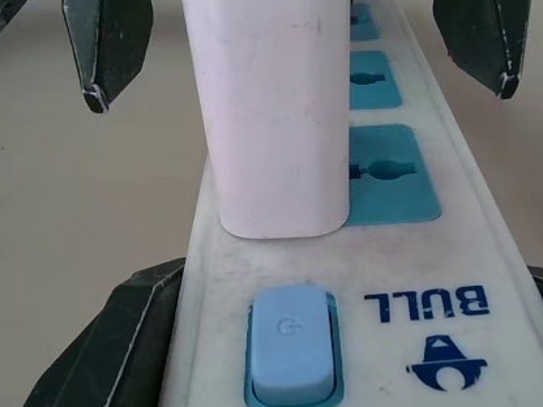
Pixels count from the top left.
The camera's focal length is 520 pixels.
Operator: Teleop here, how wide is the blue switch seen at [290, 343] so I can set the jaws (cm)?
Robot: 1.1 cm or so.
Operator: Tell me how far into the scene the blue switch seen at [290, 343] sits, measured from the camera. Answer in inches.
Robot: Somewhere near 2.7 in.
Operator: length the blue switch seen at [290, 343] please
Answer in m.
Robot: Around 0.017 m, longest side.
